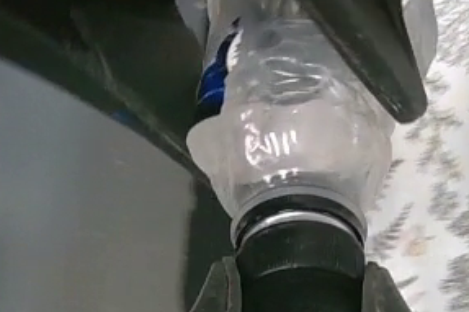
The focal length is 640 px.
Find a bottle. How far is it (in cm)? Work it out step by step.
Location: (291, 134)
Edge pixels: (192, 130), (391, 156)
Apparent span = √((391 − 192)² + (156 − 130)²) = 201 px
True span ≈ 5.2 cm
Distance from the camera = focal length × true span / apparent span = 640 × 5.2 / 201 = 16.6 cm
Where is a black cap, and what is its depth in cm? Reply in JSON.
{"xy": [303, 265], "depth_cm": 13.2}
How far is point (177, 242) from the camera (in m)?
0.47
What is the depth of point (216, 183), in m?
0.17
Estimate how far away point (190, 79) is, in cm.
20.3
